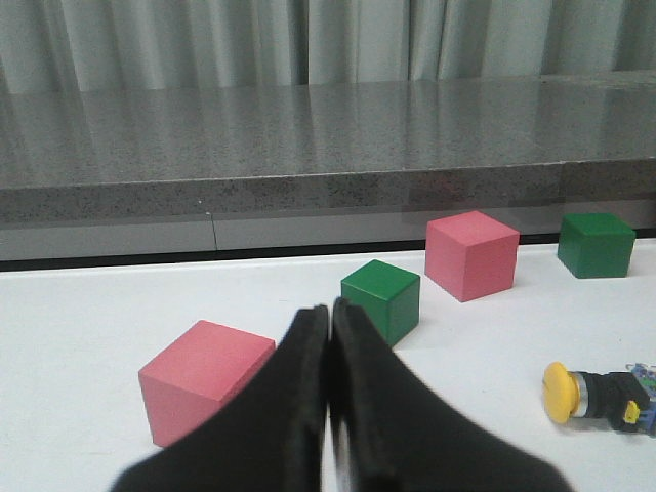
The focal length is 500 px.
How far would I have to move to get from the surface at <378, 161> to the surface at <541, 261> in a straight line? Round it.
8 inches
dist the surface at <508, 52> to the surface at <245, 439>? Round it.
48 inches
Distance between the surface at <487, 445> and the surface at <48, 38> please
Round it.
49 inches
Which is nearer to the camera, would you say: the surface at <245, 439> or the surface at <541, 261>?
The surface at <245, 439>
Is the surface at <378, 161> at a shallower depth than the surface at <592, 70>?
Yes
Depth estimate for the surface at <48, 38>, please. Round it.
42 inches
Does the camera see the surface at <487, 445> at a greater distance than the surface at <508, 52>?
No
